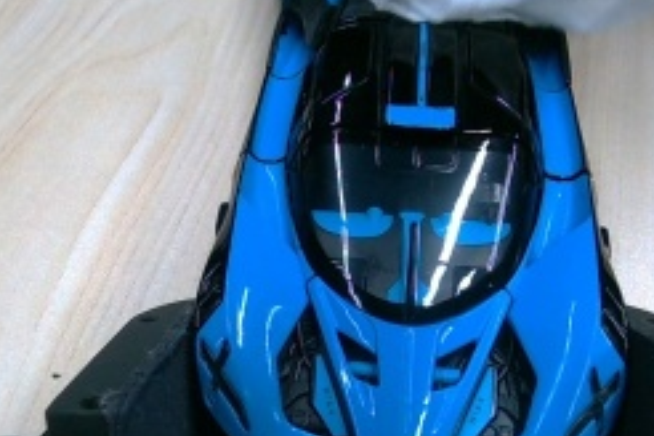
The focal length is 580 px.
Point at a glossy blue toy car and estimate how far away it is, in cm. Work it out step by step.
Location: (410, 309)
Edge pixels: (218, 235), (623, 337)
Apparent size = sqrt((623 - 218)**2 + (337 - 235)**2) = 418 px
Physical size ~ 6.0 cm
Depth = focal length * physical size / apparent size = 580 * 6.0 / 418 = 8.3 cm
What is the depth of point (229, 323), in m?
0.081
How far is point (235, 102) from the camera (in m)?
0.146
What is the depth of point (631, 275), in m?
0.120
